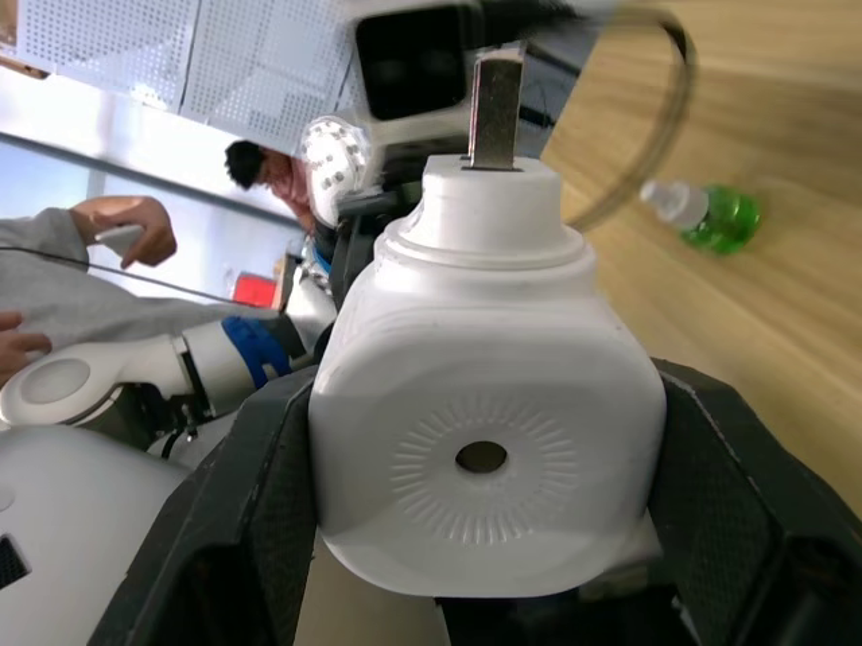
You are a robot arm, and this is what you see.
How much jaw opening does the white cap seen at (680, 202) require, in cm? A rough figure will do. 3 centimetres, roughly.
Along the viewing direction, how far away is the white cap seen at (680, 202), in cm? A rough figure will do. Its depth is about 34 centimetres.
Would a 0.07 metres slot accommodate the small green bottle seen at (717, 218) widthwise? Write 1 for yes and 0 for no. 1
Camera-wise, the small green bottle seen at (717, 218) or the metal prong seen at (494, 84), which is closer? Going with the metal prong.
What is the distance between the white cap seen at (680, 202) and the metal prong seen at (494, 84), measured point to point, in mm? Approximately 302 millimetres.
